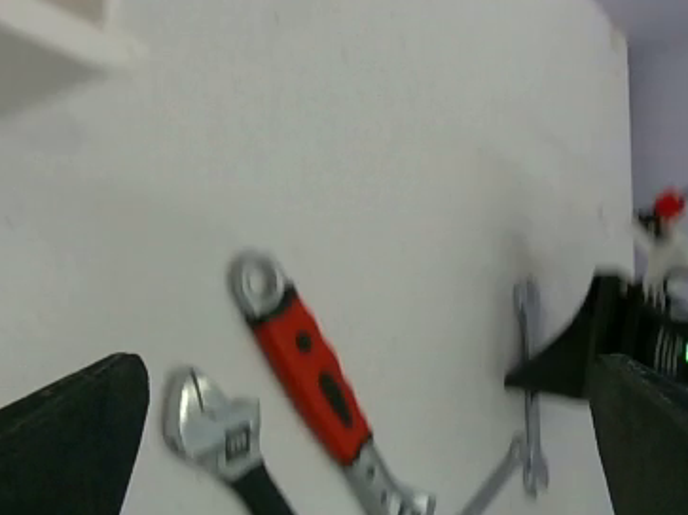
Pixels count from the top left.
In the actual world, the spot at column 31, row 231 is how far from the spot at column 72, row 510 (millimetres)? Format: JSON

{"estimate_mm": 209}

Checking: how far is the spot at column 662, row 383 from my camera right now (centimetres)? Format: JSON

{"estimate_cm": 11.7}

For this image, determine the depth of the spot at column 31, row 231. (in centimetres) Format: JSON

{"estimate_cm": 30.4}

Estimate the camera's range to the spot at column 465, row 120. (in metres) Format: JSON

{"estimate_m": 0.580}

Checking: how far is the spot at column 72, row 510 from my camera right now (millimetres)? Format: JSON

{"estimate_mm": 118}

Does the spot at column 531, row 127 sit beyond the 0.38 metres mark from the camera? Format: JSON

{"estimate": true}

